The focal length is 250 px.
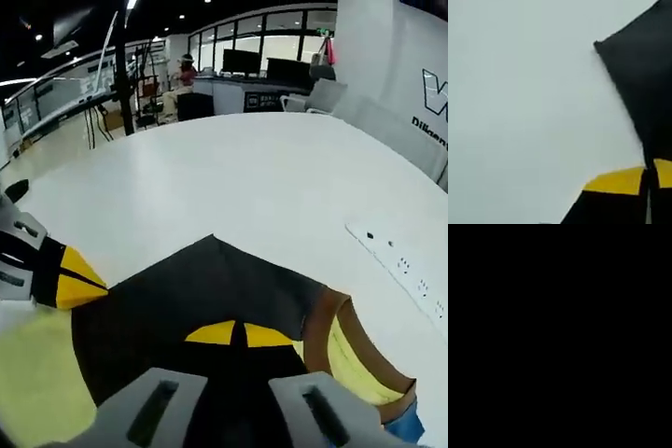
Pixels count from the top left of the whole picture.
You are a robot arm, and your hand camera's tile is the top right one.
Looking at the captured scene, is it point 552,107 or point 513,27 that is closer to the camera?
point 552,107

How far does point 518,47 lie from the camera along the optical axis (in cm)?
23.0

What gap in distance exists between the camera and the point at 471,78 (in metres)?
0.224

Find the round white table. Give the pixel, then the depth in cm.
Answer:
[495,78], 21.3 cm

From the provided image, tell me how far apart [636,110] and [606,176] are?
60 millimetres

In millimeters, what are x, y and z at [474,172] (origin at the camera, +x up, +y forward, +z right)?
(-43, 163, -62)

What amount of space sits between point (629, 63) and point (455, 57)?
192 millimetres

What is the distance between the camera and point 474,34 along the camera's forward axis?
0.903 feet

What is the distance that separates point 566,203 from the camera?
0.433 ft

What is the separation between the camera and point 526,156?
158mm

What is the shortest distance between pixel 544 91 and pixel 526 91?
15 mm

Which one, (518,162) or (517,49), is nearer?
(518,162)

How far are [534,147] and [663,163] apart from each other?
0.274ft

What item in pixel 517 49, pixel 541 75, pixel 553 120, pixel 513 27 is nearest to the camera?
pixel 553 120

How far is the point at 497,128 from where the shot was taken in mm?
179

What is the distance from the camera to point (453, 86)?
22.6cm

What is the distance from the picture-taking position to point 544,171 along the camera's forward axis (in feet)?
0.486

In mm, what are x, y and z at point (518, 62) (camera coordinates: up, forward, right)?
(42, 216, -38)
